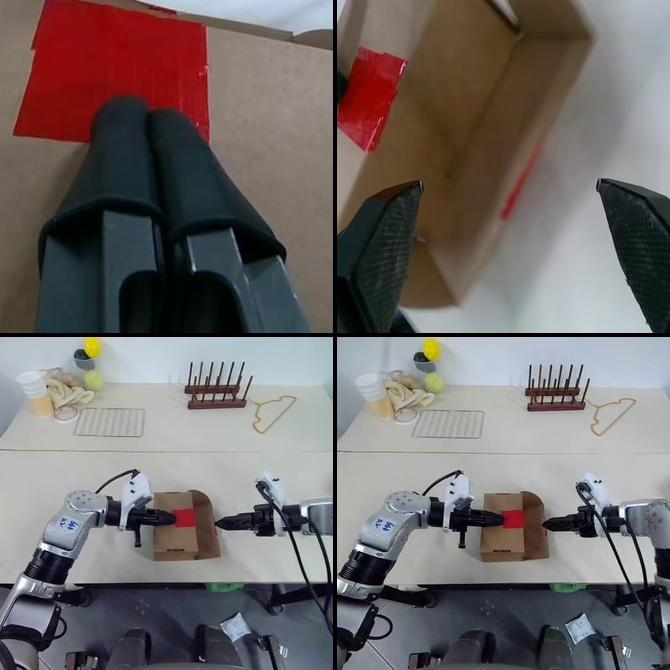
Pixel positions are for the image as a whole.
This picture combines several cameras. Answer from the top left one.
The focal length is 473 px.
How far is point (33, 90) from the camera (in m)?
0.114
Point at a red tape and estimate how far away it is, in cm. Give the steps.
Location: (120, 65)
Opposite edges: (31, 65), (208, 85)
Size in the image = sqrt((208 - 31)^2 + (85 - 65)^2) = 178 px
Physical size ≈ 4.6 cm
Depth = focal length * physical size / size in the image = 473 * 4.6 / 178 = 12.2 cm
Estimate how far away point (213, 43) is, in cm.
13.5
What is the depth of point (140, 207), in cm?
6.4
